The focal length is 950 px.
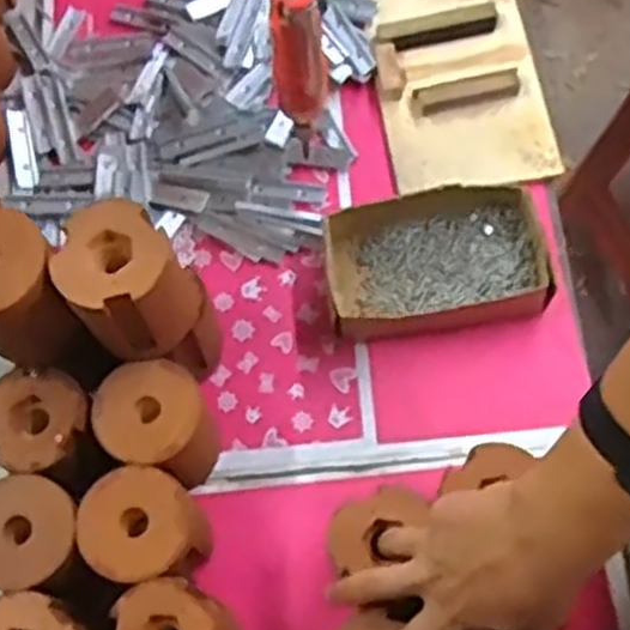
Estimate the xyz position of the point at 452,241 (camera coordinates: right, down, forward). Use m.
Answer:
(0.114, -0.061, 0.794)

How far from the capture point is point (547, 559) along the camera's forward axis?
1.660 feet

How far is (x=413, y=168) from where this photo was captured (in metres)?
0.826

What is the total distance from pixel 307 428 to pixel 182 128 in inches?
11.34

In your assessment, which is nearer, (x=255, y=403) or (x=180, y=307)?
(x=180, y=307)

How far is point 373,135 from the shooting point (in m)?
0.844

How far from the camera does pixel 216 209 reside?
807 mm

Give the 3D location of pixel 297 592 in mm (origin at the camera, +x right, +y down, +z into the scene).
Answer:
(-13, 205, 702)

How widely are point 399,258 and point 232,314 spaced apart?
148mm

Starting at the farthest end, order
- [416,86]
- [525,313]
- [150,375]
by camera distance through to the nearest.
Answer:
[416,86], [525,313], [150,375]

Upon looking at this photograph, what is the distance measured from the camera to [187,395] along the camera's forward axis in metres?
0.677

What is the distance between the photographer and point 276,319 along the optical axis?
31.51 inches

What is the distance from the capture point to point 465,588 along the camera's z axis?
550 millimetres

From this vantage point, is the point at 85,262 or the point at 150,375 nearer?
the point at 85,262

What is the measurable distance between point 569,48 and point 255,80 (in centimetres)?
94.2

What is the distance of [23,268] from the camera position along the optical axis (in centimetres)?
61.5

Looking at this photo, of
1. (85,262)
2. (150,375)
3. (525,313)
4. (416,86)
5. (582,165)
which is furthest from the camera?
(582,165)

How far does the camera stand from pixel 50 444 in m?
0.669

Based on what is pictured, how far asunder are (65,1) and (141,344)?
413 mm

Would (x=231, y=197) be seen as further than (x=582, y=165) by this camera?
No

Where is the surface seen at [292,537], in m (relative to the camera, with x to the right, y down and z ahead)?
(-0.017, 0.168, 0.718)

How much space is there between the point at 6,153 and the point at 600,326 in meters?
0.943
